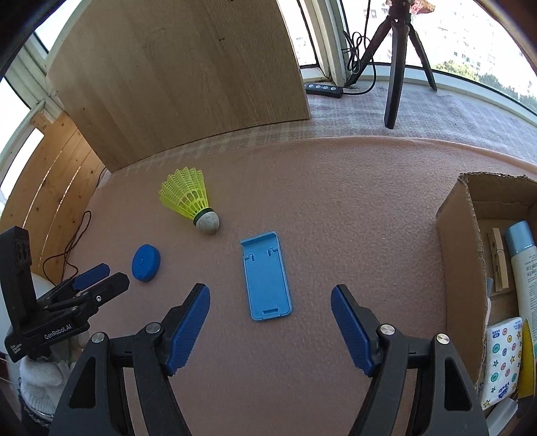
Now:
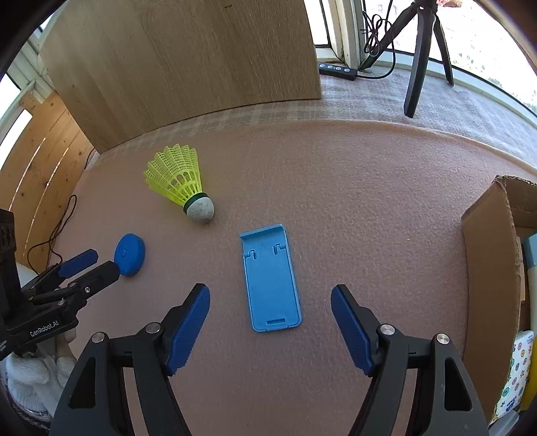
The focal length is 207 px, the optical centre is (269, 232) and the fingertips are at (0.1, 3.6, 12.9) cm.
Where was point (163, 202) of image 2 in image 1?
[176, 216]
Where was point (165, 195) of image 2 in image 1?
[177, 210]
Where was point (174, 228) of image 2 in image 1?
[185, 239]
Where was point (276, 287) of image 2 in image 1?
[270, 283]
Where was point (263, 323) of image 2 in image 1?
[260, 313]
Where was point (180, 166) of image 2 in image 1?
[189, 185]
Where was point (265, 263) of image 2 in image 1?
[261, 263]
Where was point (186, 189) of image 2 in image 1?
[195, 205]
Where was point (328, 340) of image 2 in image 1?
[315, 327]
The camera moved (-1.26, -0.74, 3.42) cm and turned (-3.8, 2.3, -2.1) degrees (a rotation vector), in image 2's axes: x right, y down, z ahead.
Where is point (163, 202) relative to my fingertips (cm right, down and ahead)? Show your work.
Same point in image 1: (176, 216)
Lens distortion: too large to triangulate
Depth by eye ≈ 22.1 cm
Right of the camera ≈ -12.5 cm
Down from the camera ≈ -3.5 cm
Offset = (right, down, depth) - fingertips = (-12.5, -3.5, 22.1) - (0.1, 3.6, 12.9) = (-12.6, -7.1, 9.2) cm
Is that point where the fingertips would close? no
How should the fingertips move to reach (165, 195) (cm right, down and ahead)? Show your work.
Same point in image 1: (177, 210)
Lens distortion: too large to triangulate
Depth by eye ≈ 18.2 cm
Right of the camera ≈ -10.1 cm
Down from the camera ≈ -3.7 cm
Offset = (right, down, depth) - fingertips = (-10.1, -3.7, 18.2) - (0.1, 3.6, 12.9) = (-10.2, -7.3, 5.3) cm
Is that point where the fingertips would close? no
